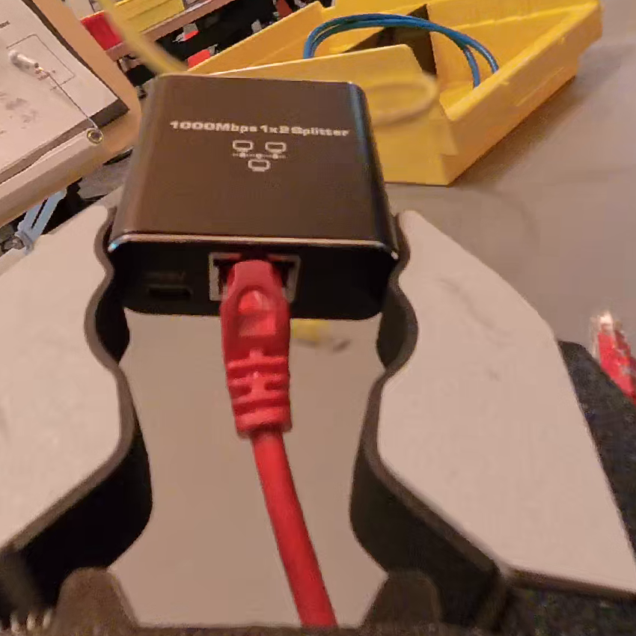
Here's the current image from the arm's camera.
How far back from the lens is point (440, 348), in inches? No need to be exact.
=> 4
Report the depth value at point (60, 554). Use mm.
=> 65
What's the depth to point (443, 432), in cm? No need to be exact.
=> 8
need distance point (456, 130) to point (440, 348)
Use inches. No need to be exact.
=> 13
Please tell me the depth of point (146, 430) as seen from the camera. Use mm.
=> 304
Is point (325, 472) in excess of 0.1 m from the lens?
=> Yep
